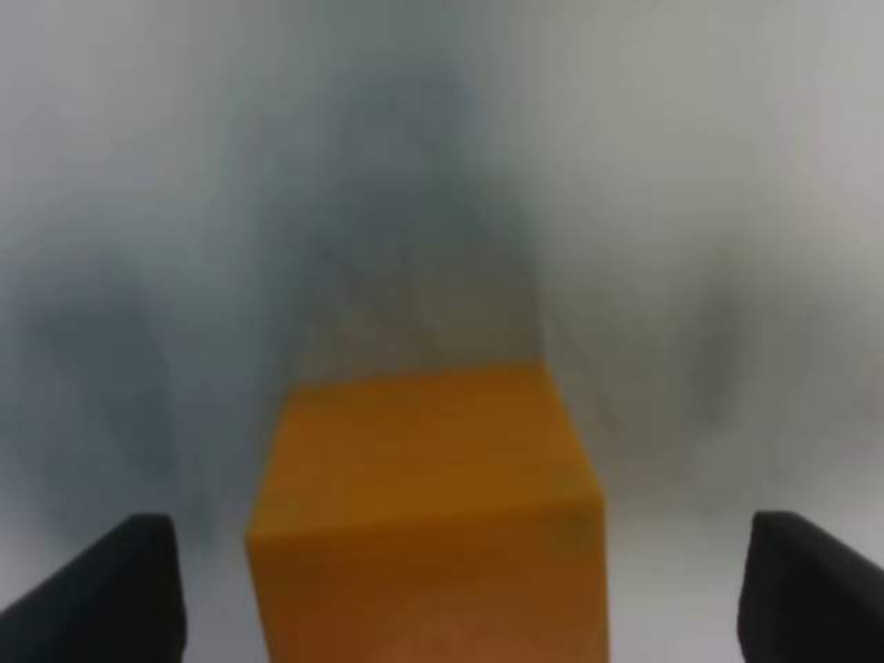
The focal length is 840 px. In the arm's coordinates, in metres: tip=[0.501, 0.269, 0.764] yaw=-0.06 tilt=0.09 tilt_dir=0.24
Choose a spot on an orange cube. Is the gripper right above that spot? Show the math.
Orange cube: pixel (430, 484)
Where the gripper would land: (472, 540)
Offset right in the image ≈ -0.007 m
Offset up in the image ≈ 0.016 m
Image right, in the arm's axes = (cos(yaw), sin(yaw)) = (cos(-0.06), sin(-0.06)) = (0.998, -0.060)
Image up, in the arm's axes = (-sin(yaw), cos(yaw)) = (0.060, 0.998)
Move = offset right × image right + offset up × image up = -0.007 × (0.998, -0.060) + 0.016 × (0.060, 0.998) = (-0.006, 0.016) m
New position = tip + move = (0.501, 0.269) + (-0.006, 0.016) = (0.495, 0.285) m
Distance to move = √((-0.006)² + 0.016²) = 0.017 m
Lined up (within 0.02 m)? 0.017 < 0.02, so yes
